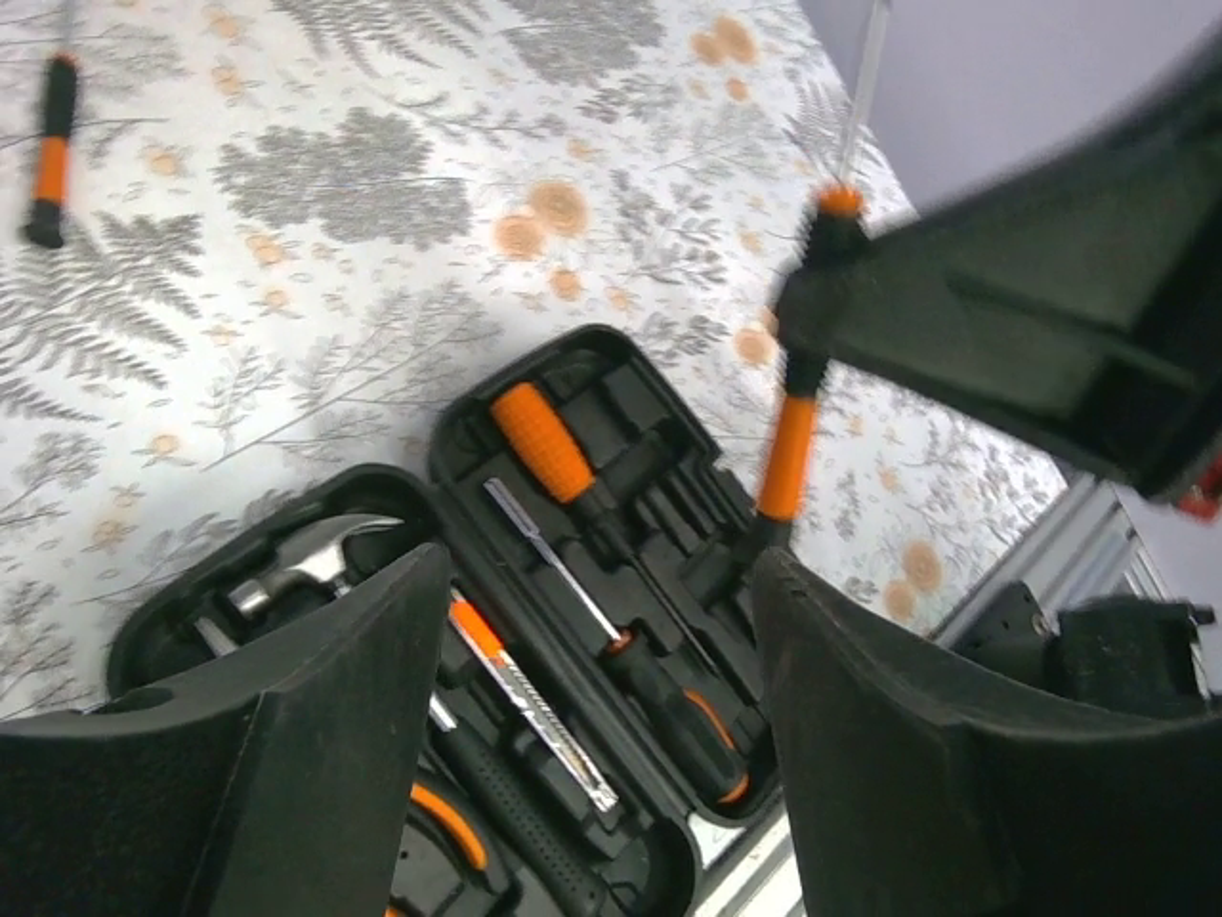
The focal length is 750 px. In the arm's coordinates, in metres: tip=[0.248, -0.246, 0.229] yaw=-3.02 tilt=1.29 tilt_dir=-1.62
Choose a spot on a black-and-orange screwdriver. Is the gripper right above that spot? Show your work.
Black-and-orange screwdriver: at (44, 230)
Where the gripper would land: (351, 664)
Gap right in the picture ~ -0.147 m
Gap up in the picture ~ 0.167 m
Picture right, in the arm's axes = (cos(yaw), sin(yaw)) = (cos(-3.02), sin(-3.02)) = (-0.993, -0.121)
Picture up, in the arm's axes = (-sin(yaw), cos(yaw)) = (0.121, -0.993)
Move = gap right * picture right + gap up * picture up = -0.147 * (-0.993, -0.121) + 0.167 * (0.121, -0.993) = (0.166, -0.148) m
Target = tip + move = (0.248, -0.246) + (0.166, -0.148) = (0.414, -0.394) m
Length of the move = sqrt(0.166**2 + (-0.148)**2) = 0.222 m
Lined up (within 0.02 m)? 0.222 >= 0.02, so no
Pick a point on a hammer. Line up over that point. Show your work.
Hammer: at (312, 553)
Where the gripper would land: (351, 664)
Gap right in the picture ~ -0.026 m
Gap up in the picture ~ 0.041 m
Picture right, in the arm's axes = (cos(yaw), sin(yaw)) = (cos(-3.02), sin(-3.02)) = (-0.993, -0.121)
Picture up, in the arm's axes = (-sin(yaw), cos(yaw)) = (0.121, -0.993)
Move = gap right * picture right + gap up * picture up = -0.026 * (-0.993, -0.121) + 0.041 * (0.121, -0.993) = (0.031, -0.038) m
Target = tip + move = (0.248, -0.246) + (0.031, -0.038) = (0.279, -0.284) m
Length of the move = sqrt(0.031**2 + (-0.038)**2) = 0.049 m
Lined up before moving (within 0.02 m)? 0.049 >= 0.02, so no
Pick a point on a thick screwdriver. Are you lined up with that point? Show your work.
Thick screwdriver: at (690, 730)
Where the gripper would land: (351, 664)
Gap right in the picture ~ 0.156 m
Gap up in the picture ~ -0.026 m
Picture right, in the arm's axes = (cos(yaw), sin(yaw)) = (cos(-3.02), sin(-3.02)) = (-0.993, -0.121)
Picture up, in the arm's axes = (-sin(yaw), cos(yaw)) = (0.121, -0.993)
Move = gap right * picture right + gap up * picture up = 0.156 * (-0.993, -0.121) + (-0.026) * (0.121, -0.993) = (-0.158, 0.007) m
Target = tip + move = (0.248, -0.246) + (-0.158, 0.007) = (0.090, -0.239) m
Length of the move = sqrt((-0.158)**2 + 0.007**2) = 0.158 m
Lined up (within 0.02 m)? 0.158 >= 0.02, so no
